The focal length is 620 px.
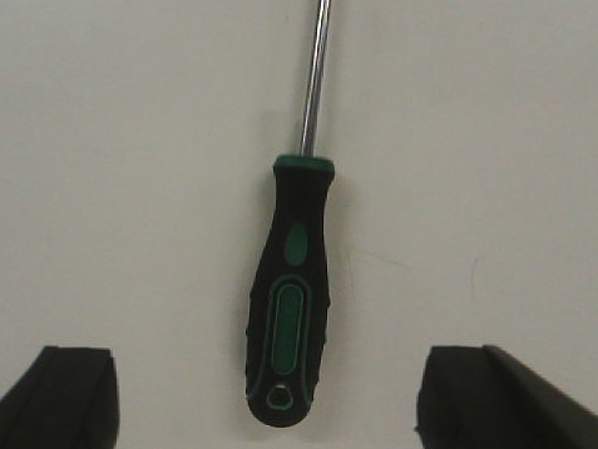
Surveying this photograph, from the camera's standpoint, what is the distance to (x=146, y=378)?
0.268m

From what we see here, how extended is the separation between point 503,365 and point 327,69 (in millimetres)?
196

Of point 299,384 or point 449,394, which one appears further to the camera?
point 299,384

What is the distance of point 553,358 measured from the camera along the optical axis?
28.3 cm

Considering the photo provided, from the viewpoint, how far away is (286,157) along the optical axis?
10.12 inches

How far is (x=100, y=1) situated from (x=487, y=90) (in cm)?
17.4

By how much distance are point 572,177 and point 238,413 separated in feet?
0.595

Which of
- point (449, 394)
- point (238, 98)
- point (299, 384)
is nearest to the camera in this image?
point (449, 394)

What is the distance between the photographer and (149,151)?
10.64 inches

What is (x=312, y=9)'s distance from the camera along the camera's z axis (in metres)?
0.275

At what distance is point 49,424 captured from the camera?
8.9cm

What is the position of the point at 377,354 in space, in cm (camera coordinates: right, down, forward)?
(3.5, 5.8, 27.7)

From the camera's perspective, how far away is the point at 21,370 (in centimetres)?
26.5

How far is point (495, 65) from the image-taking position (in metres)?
0.282

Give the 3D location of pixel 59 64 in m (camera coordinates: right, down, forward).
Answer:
(-0.104, -0.069, 0.266)

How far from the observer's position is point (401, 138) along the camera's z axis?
27.9 centimetres

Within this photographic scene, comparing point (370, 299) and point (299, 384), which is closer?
point (299, 384)

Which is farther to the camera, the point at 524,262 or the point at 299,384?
the point at 524,262

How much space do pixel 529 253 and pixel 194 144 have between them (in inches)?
6.16

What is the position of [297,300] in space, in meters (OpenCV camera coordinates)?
(0.000, 0.031, 0.251)

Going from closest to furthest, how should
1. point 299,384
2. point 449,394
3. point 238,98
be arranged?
point 449,394
point 299,384
point 238,98

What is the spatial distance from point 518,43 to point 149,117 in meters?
0.167
